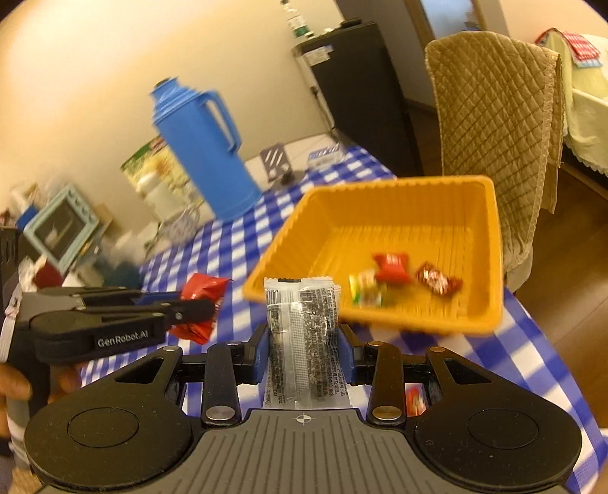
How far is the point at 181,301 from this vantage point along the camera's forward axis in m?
0.19

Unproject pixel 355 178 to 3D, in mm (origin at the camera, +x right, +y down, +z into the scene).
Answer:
(102, -168, 540)

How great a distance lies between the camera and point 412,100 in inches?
103.68

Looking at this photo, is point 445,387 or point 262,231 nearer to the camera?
point 445,387

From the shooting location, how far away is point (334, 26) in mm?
890

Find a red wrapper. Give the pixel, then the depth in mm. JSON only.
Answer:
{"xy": [392, 266], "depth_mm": 311}

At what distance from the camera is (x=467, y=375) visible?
0.235 feet

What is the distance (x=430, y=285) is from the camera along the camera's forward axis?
0.29 metres

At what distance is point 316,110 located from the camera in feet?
3.86

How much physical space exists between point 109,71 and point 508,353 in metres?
1.57

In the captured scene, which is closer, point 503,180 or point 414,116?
point 503,180

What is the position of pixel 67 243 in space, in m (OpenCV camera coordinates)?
(-1.153, -0.096, 1.028)

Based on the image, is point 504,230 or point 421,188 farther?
point 504,230

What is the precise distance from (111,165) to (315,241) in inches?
51.17

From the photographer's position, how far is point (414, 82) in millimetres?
2391

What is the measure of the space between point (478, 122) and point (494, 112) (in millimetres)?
74

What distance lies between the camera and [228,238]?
22.83 inches

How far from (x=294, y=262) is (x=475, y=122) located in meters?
0.66
